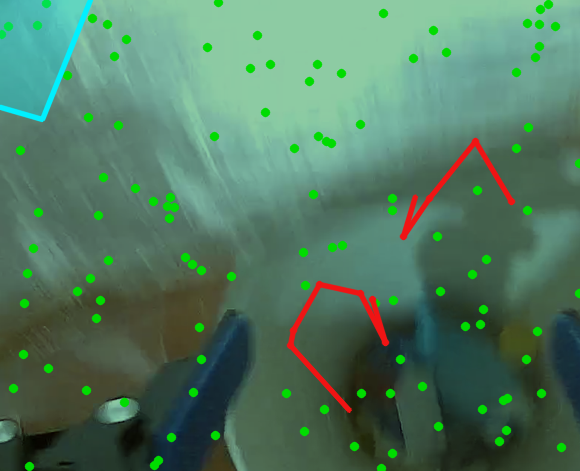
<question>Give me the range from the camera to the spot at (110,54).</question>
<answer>7.6 inches.</answer>
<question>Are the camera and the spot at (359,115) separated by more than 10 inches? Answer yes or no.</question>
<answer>No.</answer>
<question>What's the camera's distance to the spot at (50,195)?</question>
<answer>6.3 inches.</answer>
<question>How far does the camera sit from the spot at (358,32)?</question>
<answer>6.9 inches.</answer>
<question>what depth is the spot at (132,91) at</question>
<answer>7.0 inches.</answer>
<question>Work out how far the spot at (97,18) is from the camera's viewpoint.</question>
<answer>8.3 inches.</answer>
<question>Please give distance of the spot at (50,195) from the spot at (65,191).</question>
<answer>0.3 inches.</answer>
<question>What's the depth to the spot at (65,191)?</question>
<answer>6.3 inches.</answer>
